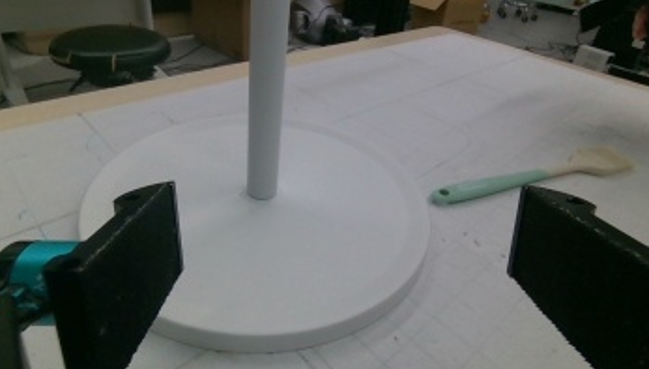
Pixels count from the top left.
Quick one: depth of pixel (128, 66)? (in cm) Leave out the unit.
97.6

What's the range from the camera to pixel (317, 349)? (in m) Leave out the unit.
0.183

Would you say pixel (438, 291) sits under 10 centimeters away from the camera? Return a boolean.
false

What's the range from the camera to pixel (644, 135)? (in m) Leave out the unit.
0.465

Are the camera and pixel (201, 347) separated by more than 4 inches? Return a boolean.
true

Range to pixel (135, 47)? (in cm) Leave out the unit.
98.6

